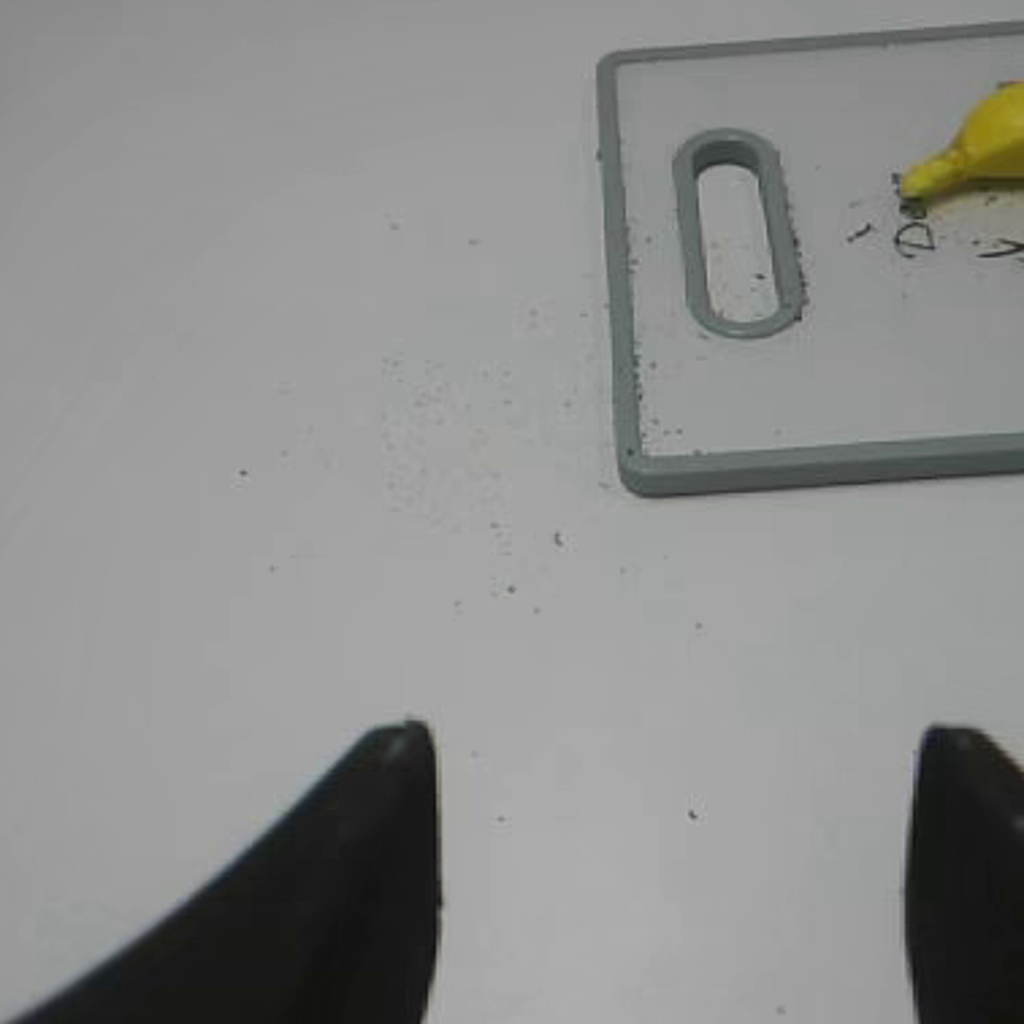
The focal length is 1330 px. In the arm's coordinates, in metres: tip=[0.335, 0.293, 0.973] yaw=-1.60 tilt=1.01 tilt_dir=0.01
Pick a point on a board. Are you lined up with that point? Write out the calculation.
Board: pixel (914, 364)
Going straight down, the gripper lands: below the picture
Error right in the picture ≈ 0.071 m
Error up in the picture ≈ 0.248 m
Picture right, in the arm's axes = (cos(yaw), sin(yaw)) = (cos(-1.60), sin(-1.60)) = (-0.029, -1.000)
Picture up, in the arm's axes = (-sin(yaw), cos(yaw)) = (1.000, -0.029)
Move = error right * picture right + error up * picture up = 0.071 * (-0.029, -1.000) + 0.248 * (1.000, -0.029) = (0.246, -0.078) m
Goal = tip + move = (0.335, 0.293) + (0.246, -0.078) = (0.581, 0.215) m
Length of the move = sqrt(0.246^2 + (-0.078)^2) = 0.258 m
Lined up (within 0.02 m)? 0.258 >= 0.02, so no
